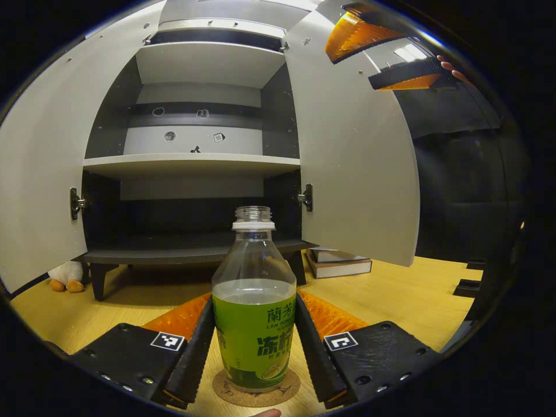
- Where in the image do you see the bottle, and how far from the camera (in centimetres)?
= (253,301), 9 cm
- For my depth test, please say which of the surface at (288,329) and the surface at (354,269) is the farther object.
= surface at (354,269)
